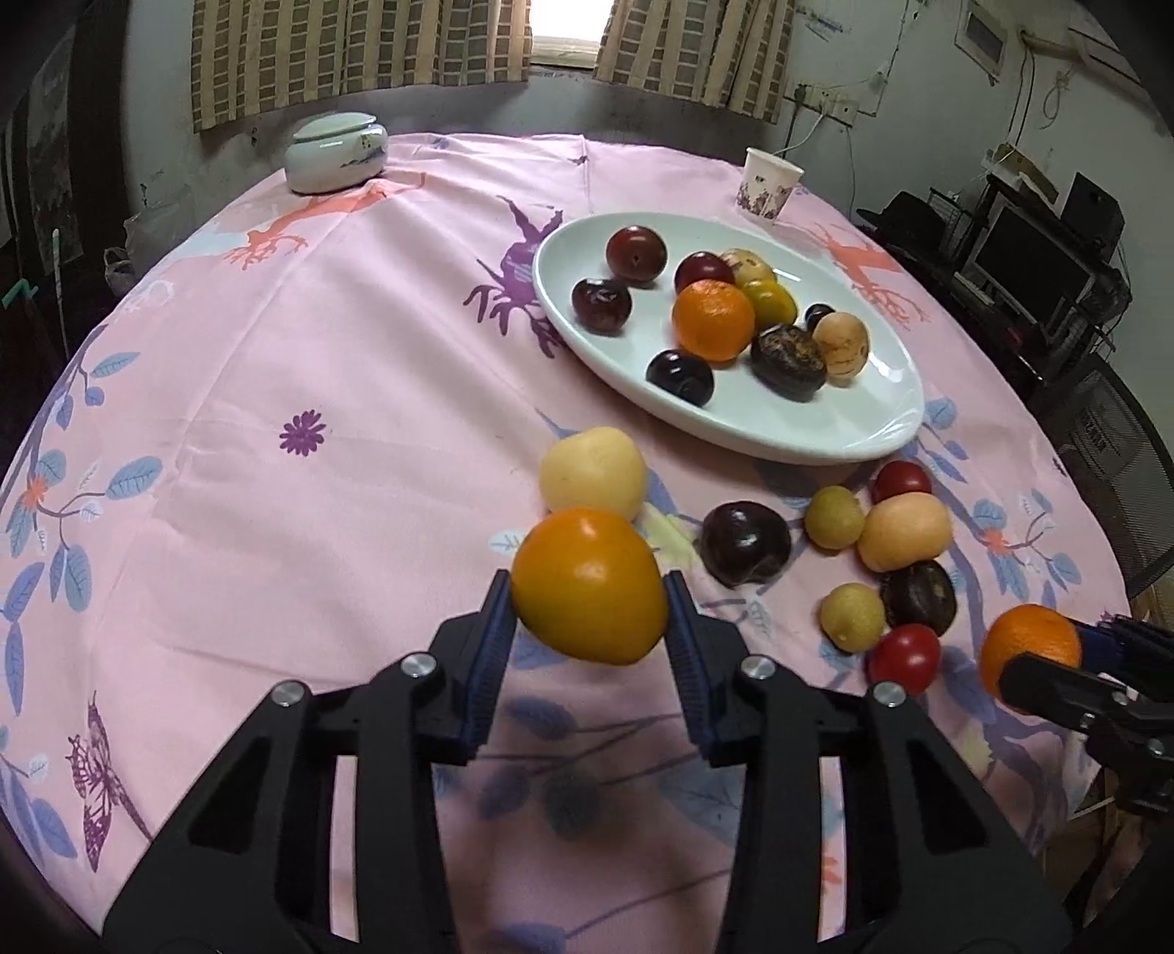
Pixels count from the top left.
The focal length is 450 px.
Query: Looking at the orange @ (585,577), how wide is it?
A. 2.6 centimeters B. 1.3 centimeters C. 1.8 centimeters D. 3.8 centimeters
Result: D. 3.8 centimeters
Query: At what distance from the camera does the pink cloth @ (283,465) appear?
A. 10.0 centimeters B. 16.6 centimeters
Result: B. 16.6 centimeters
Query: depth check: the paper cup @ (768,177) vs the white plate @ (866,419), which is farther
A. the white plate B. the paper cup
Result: B. the paper cup
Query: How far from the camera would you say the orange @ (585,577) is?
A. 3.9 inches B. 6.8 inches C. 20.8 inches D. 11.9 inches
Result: A. 3.9 inches
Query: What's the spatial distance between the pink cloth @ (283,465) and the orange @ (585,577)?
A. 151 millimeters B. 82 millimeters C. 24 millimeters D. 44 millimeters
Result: A. 151 millimeters
